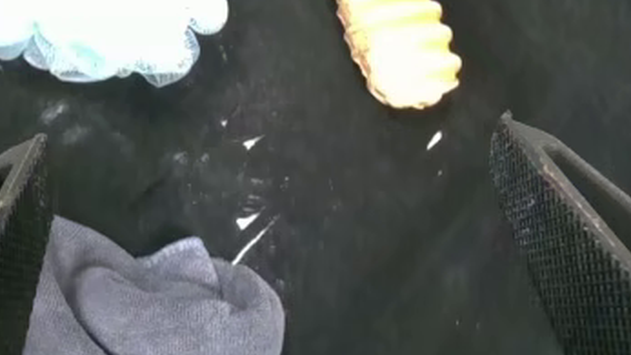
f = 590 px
the grey cloth located at x=146, y=341-pixel x=260, y=159 closer to camera:
the grey cloth located at x=146, y=341
pixel x=179, y=44-pixel x=211, y=97 closer to camera:
pixel x=179, y=44
pixel x=190, y=273-pixel x=219, y=110 closer to camera:
pixel x=190, y=273
pixel x=337, y=153 camera depth:
35 cm
straight-line distance pixel x=219, y=110 to the grey cloth located at x=146, y=341:
15 cm
